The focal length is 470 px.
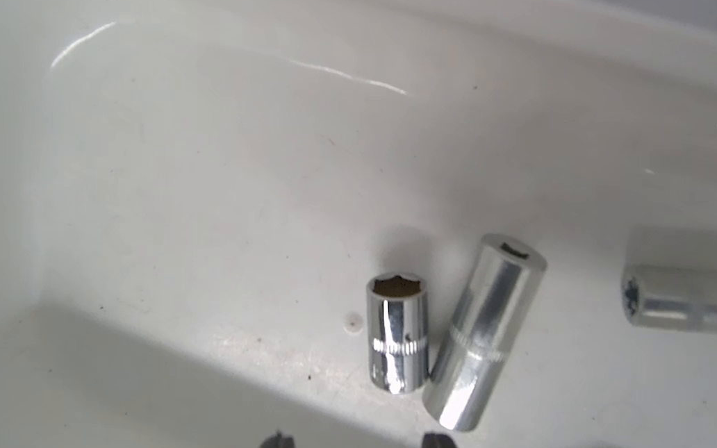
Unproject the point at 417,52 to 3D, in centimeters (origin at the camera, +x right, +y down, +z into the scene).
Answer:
(1.5, -4.0, 11.5)

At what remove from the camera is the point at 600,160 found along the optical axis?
0.113 meters

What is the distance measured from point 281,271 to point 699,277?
10.8 centimetres

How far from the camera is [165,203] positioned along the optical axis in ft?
0.468

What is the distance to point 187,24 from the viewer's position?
0.413ft

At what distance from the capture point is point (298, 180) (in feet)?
0.429

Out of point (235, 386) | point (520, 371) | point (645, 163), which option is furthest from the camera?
point (235, 386)

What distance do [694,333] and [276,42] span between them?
0.420 feet

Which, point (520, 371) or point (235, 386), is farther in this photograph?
point (235, 386)

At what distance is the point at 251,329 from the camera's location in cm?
14.8

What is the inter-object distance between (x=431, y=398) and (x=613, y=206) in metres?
0.071

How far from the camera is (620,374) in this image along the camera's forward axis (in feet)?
0.416

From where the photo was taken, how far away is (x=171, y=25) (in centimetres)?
12.7

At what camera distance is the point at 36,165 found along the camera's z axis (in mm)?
150

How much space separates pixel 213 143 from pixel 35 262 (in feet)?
0.267

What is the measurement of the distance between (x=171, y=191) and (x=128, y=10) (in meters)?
0.049

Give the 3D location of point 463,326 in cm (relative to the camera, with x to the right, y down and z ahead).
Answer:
(2.9, 2.6, 13.1)

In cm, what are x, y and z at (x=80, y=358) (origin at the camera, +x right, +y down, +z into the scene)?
(-9.8, 4.4, 16.8)

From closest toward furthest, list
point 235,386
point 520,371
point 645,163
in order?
point 645,163 → point 520,371 → point 235,386

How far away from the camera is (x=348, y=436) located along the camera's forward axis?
0.152 m

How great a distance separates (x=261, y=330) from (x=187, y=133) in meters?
0.060

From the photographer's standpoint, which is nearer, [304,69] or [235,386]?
[304,69]

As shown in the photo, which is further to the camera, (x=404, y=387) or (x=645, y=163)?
(x=404, y=387)
